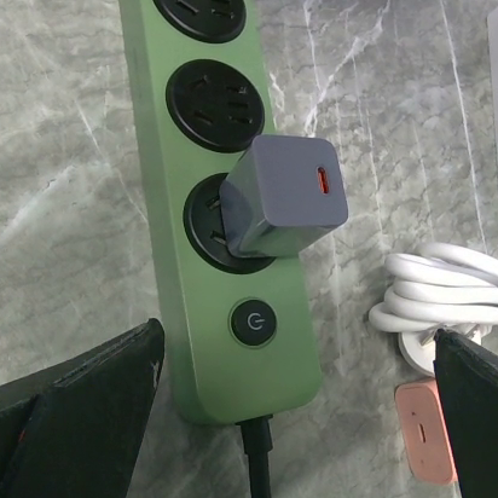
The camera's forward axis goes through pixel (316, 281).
Determine the vector, in inches, from the camera's origin to the grey charger, with components along x right, y down, z forward.
-0.4, -0.9, 5.2
What is the position of the green power strip relative to the gripper's fingertip point, as x, y, z in inches with camera axes x right, y down, z forward?
-0.9, 0.6, 0.1
